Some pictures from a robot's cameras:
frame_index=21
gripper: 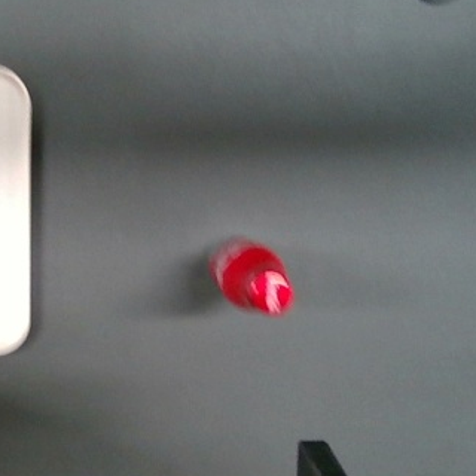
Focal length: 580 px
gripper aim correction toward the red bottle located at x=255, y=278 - 7.2 cm to the right, then 0.9 cm up.
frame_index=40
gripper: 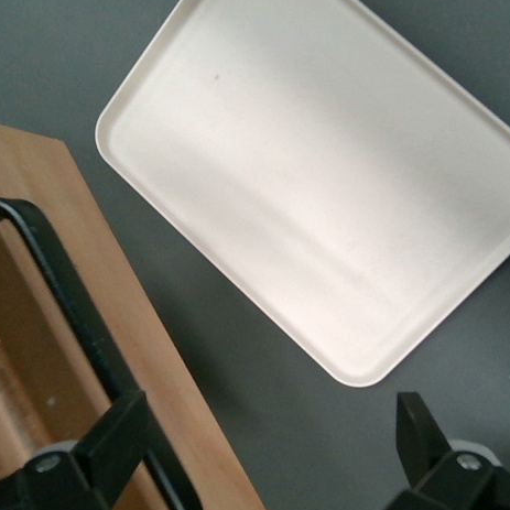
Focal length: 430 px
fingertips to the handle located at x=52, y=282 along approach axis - 2.1 cm.
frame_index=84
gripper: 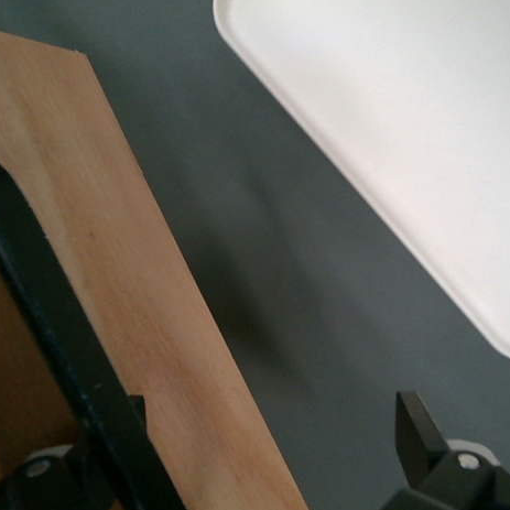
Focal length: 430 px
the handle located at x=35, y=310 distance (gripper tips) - 8.8 cm.
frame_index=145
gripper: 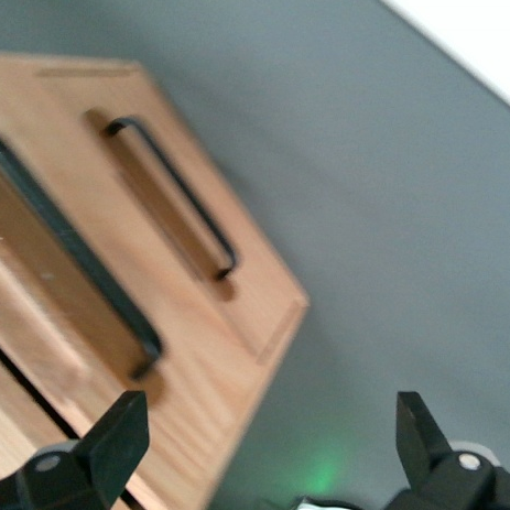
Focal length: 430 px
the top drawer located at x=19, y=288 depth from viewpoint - 23.0 cm.
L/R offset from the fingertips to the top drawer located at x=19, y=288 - 14.1 cm to the left.
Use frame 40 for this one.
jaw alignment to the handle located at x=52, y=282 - 8.8 cm to the left, then 3.9 cm up.
